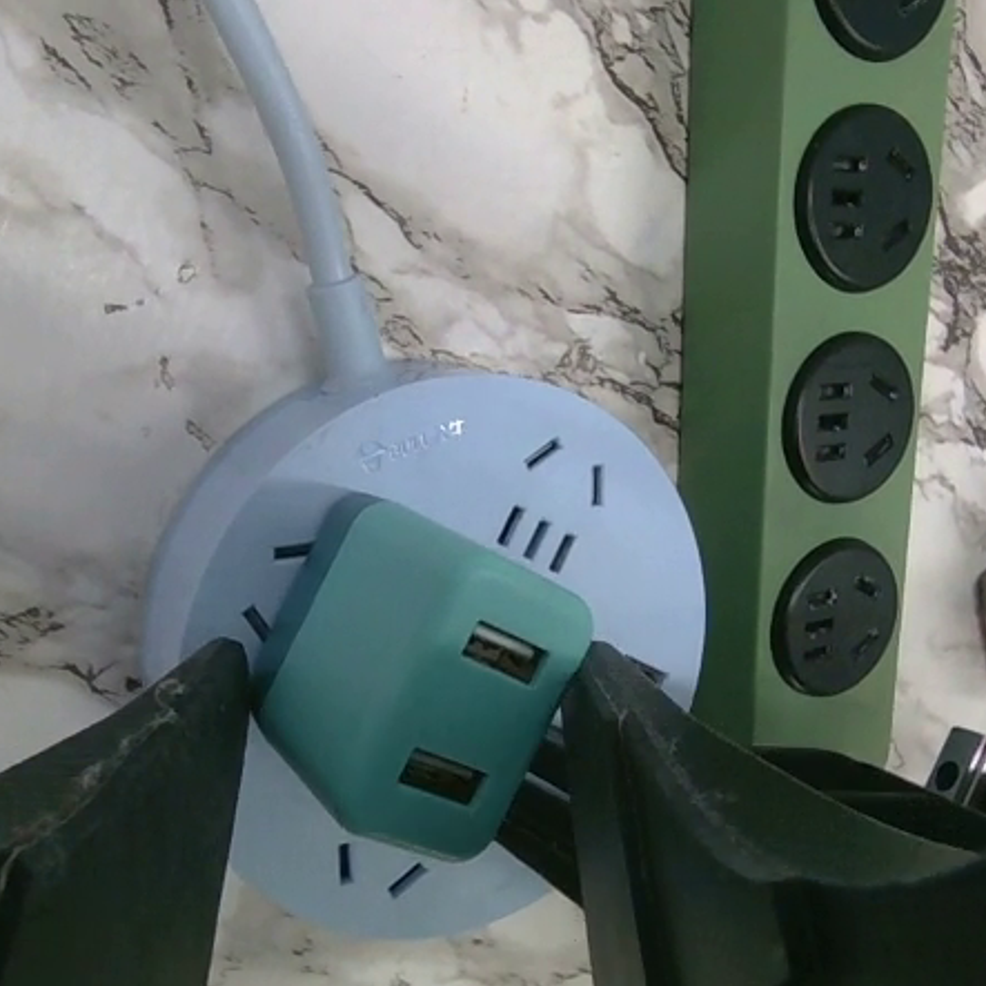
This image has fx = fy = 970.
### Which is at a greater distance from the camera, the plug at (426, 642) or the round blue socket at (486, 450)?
It's the round blue socket.

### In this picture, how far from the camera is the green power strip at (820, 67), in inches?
I'd say 7.3 in.

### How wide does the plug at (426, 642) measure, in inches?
Just about 1.8 in.

